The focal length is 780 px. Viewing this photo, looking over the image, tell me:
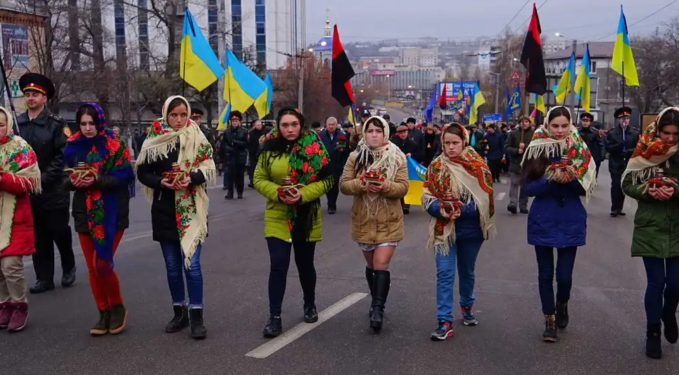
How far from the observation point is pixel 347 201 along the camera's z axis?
56.9 ft

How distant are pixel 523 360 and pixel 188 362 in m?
2.38

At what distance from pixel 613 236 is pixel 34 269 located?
8296mm

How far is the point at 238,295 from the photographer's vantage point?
7.60 metres

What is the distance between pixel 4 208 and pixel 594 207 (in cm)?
1247

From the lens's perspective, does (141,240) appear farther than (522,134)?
No

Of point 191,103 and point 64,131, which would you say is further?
point 191,103

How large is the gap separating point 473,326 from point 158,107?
39002mm

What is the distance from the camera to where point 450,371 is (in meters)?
5.33

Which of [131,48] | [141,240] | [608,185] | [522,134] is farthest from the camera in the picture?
[131,48]

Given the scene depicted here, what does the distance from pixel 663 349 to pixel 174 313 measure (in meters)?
3.86

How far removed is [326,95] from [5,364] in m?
57.4

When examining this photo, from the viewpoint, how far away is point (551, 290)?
6.13m

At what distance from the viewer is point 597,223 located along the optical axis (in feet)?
44.1

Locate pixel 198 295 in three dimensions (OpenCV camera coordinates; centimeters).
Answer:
(-112, 85, 616)

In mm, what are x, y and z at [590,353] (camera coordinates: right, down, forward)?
(1860, 1229, 5741)

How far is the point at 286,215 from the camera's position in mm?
6232

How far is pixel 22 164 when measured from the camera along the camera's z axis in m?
6.45

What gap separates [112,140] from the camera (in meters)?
6.23

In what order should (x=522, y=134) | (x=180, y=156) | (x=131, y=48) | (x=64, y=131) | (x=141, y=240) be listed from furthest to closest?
(x=131, y=48)
(x=522, y=134)
(x=141, y=240)
(x=64, y=131)
(x=180, y=156)

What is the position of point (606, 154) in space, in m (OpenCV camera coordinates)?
(5.17, -0.64, 15.08)

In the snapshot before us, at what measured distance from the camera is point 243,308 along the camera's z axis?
23.1 ft
